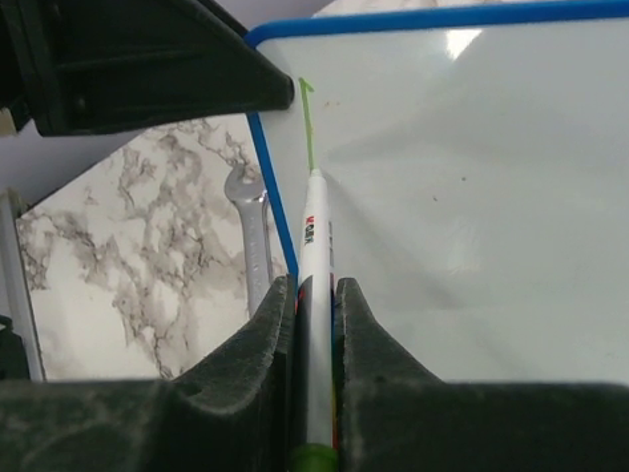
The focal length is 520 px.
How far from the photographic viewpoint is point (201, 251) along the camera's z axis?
0.430 metres

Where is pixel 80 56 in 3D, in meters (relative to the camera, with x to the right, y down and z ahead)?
(-0.076, -0.058, 0.171)

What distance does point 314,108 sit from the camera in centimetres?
19.9

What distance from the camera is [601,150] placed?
0.156 meters

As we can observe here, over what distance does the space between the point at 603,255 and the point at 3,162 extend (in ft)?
1.879

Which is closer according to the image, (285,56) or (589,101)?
(589,101)

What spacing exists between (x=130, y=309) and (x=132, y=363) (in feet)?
0.157

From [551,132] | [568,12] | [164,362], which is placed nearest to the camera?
[568,12]

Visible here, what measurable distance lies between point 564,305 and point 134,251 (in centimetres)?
36.3

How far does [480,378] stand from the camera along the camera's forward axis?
0.242 metres

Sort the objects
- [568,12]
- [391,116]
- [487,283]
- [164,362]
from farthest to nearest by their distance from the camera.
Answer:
1. [164,362]
2. [487,283]
3. [391,116]
4. [568,12]

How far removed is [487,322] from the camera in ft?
0.719

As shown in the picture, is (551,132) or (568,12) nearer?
(568,12)

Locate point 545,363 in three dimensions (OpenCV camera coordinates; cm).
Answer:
(9.9, 5.5, 21.8)

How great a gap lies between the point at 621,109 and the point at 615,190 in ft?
0.090

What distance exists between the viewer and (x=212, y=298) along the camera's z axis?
1.316ft

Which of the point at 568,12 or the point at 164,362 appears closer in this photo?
the point at 568,12

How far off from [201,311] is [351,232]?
0.685 ft

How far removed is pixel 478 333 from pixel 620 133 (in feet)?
0.350

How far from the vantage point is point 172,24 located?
17.3 cm

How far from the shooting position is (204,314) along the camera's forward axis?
0.396 m

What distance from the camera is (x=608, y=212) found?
166mm

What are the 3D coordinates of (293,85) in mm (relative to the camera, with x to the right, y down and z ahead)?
(-8, -57, 196)
